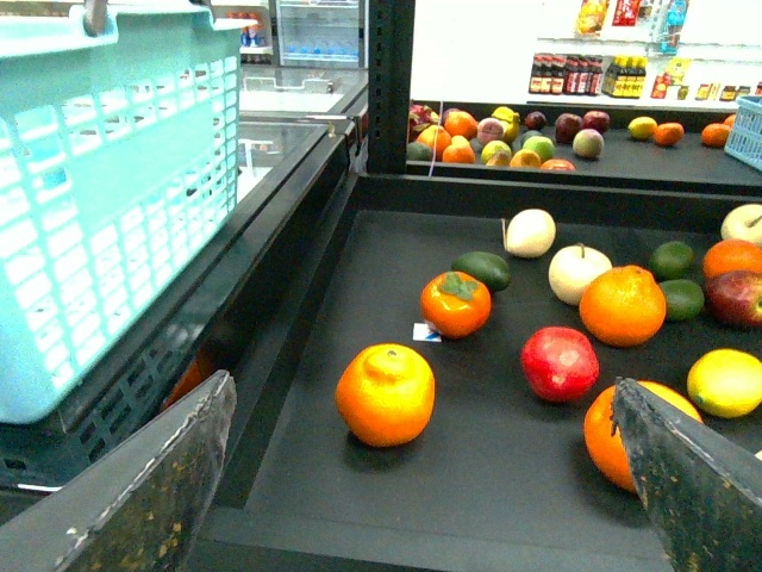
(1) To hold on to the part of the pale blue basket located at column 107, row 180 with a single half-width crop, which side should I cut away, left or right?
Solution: right
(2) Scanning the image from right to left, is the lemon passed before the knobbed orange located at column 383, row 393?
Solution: yes
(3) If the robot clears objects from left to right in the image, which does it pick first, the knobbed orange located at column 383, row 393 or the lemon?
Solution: the knobbed orange
